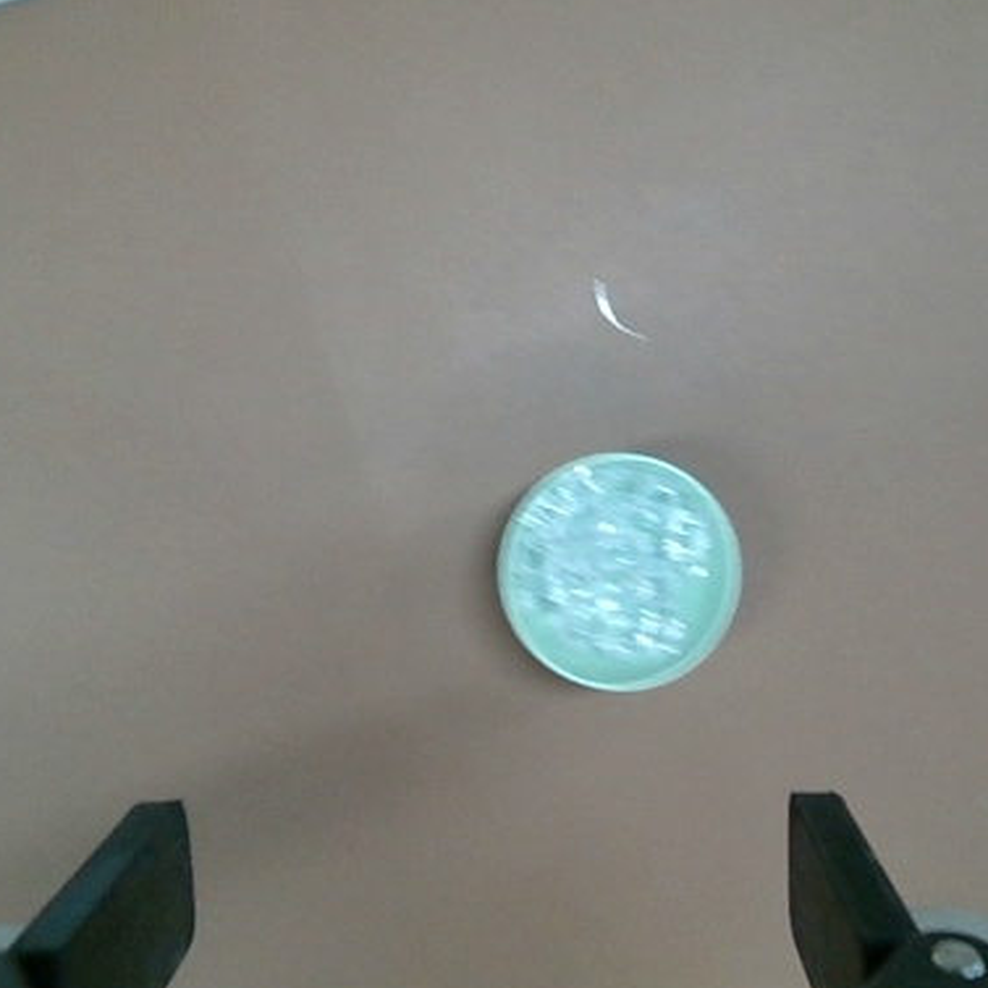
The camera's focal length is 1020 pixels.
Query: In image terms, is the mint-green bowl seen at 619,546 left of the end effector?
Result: No.
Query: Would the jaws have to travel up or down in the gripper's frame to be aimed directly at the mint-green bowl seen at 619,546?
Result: down
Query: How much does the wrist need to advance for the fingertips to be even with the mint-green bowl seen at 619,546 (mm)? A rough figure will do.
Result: 429
